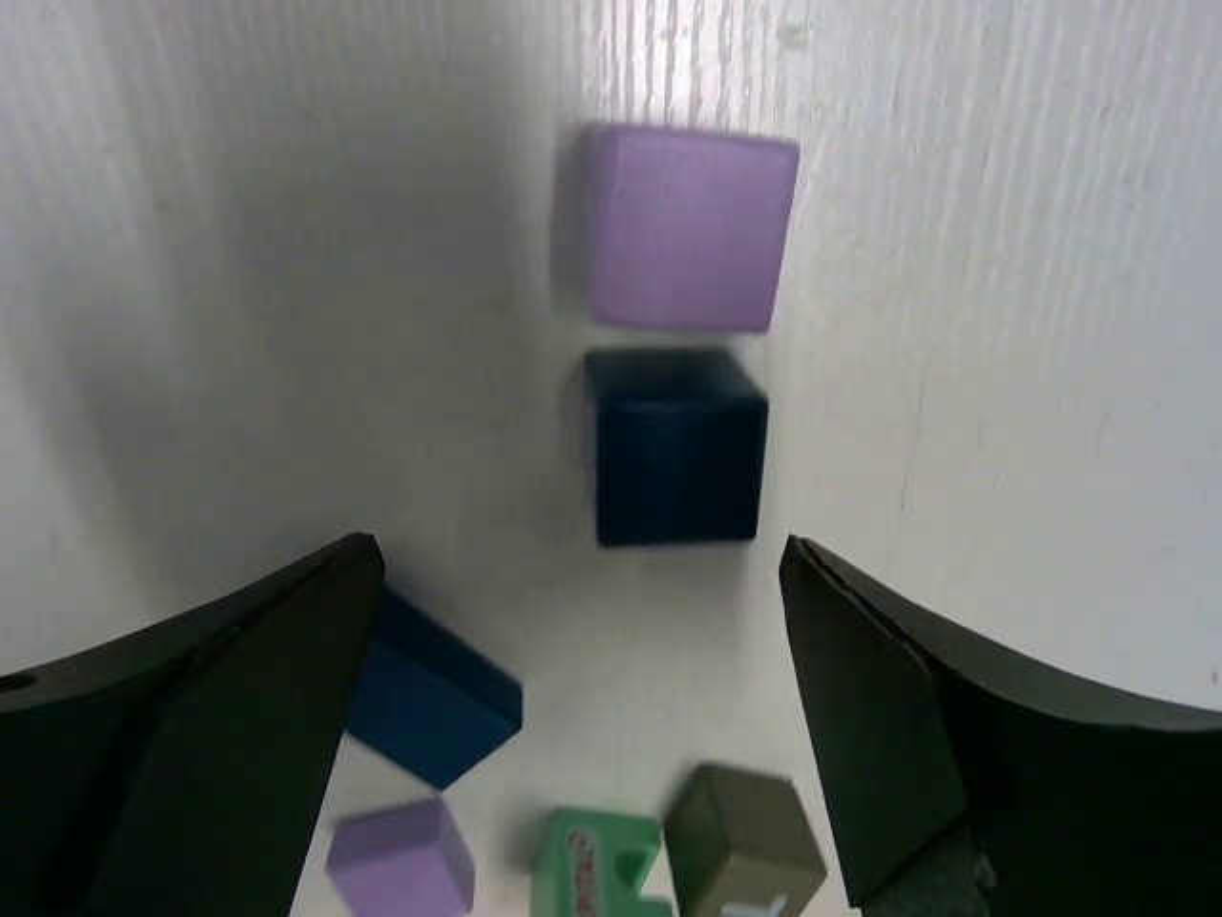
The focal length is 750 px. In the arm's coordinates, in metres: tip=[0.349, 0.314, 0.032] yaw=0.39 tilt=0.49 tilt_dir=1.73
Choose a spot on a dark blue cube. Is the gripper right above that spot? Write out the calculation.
Dark blue cube: at (674, 446)
Spot straight below the gripper: (573, 513)
Error right in the image ≈ 0.015 m
Error up in the image ≈ 0.027 m
Image right, in the arm's axes = (cos(yaw), sin(yaw)) = (cos(0.39), sin(0.39)) = (0.925, 0.380)
Image up, in the arm's axes = (-sin(yaw), cos(yaw)) = (-0.380, 0.925)
Move = error right × image right + error up × image up = 0.015 × (0.925, 0.380) + 0.027 × (-0.380, 0.925) = (0.004, 0.031) m
New position = tip + move = (0.349, 0.314) + (0.004, 0.031) = (0.353, 0.345) m
Distance to move = √(0.004² + 0.031²) = 0.031 m
Lined up (within 0.02 m)? 0.031 ≥ 0.02, so no
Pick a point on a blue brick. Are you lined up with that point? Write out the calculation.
Blue brick: at (430, 698)
Spot straight below the gripper: (573, 513)
Error right in the image ≈ -0.033 m
Error up in the image ≈ -0.038 m
Image right, in the arm's axes = (cos(yaw), sin(yaw)) = (cos(0.39), sin(0.39)) = (0.925, 0.380)
Image up, in the arm's axes = (-sin(yaw), cos(yaw)) = (-0.380, 0.925)
Move = error right × image right + error up × image up = -0.033 × (0.925, 0.380) + (-0.038) × (-0.380, 0.925) = (-0.016, -0.048) m
New position = tip + move = (0.349, 0.314) + (-0.016, -0.048) = (0.333, 0.266) m
Distance to move = √((-0.016)² + (-0.048)²) = 0.051 m
Lined up (within 0.02 m)? 0.051 ≥ 0.02, so no
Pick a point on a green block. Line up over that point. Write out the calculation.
Green block: at (604, 864)
Spot straight below the gripper: (573, 513)
Error right in the image ≈ 0.006 m
Error up in the image ≈ -0.096 m
Image right, in the arm's axes = (cos(yaw), sin(yaw)) = (cos(0.39), sin(0.39)) = (0.925, 0.380)
Image up, in the arm's axes = (-sin(yaw), cos(yaw)) = (-0.380, 0.925)
Move = error right × image right + error up × image up = 0.006 × (0.925, 0.380) + (-0.096) × (-0.380, 0.925) = (0.042, -0.087) m
New position = tip + move = (0.349, 0.314) + (0.042, -0.087) = (0.391, 0.227) m
Distance to move = √(0.042² + (-0.087)²) = 0.097 m
Already lined up (within 0.02 m)? 0.097 ≥ 0.02, so no
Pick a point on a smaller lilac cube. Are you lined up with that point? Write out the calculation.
Smaller lilac cube: at (400, 860)
Spot straight below the gripper: (573, 513)
Error right in the image ≈ -0.046 m
Error up in the image ≈ -0.090 m
Image right, in the arm's axes = (cos(yaw), sin(yaw)) = (cos(0.39), sin(0.39)) = (0.925, 0.380)
Image up, in the arm's axes = (-sin(yaw), cos(yaw)) = (-0.380, 0.925)
Move = error right × image right + error up × image up = -0.046 × (0.925, 0.380) + (-0.090) × (-0.380, 0.925) = (-0.008, -0.101) m
New position = tip + move = (0.349, 0.314) + (-0.008, -0.101) = (0.341, 0.213) m
Distance to move = √((-0.008)² + (-0.101)²) = 0.101 m
Lined up (within 0.02 m)? 0.101 ≥ 0.02, so no
